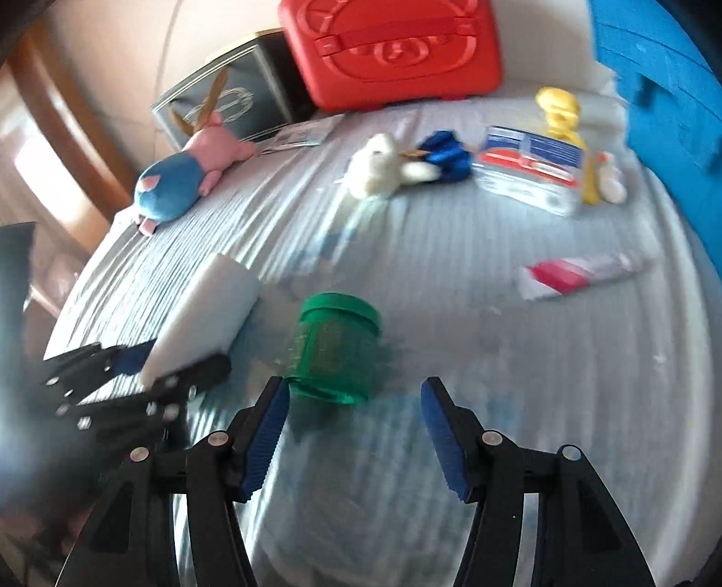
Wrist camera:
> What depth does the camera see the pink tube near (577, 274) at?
Approximately 5.2 inches.
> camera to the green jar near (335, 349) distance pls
Approximately 4.6 inches.
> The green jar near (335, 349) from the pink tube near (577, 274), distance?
Around 5.6 inches, point to point.
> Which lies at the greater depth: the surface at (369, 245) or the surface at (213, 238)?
The surface at (213, 238) is the farther one.
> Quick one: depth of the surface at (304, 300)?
It's roughly 7.0 inches from the lens.
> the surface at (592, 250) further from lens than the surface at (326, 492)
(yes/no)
yes
